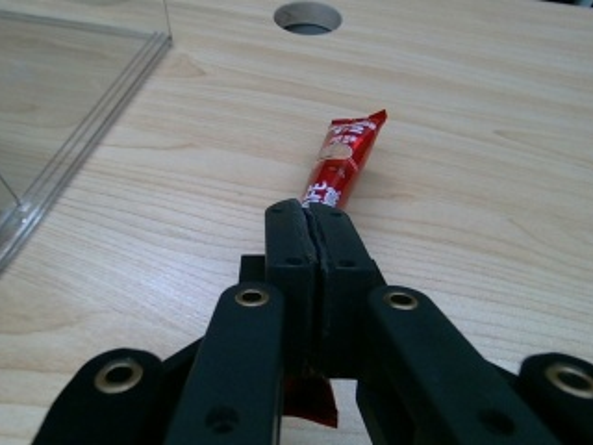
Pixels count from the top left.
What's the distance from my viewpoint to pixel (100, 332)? About 5.8 in
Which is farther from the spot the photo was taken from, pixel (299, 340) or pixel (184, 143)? Pixel (184, 143)
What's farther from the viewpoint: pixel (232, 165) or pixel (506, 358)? Pixel (232, 165)
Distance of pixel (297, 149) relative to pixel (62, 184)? About 4.6 in
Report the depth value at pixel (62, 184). About 7.3 in
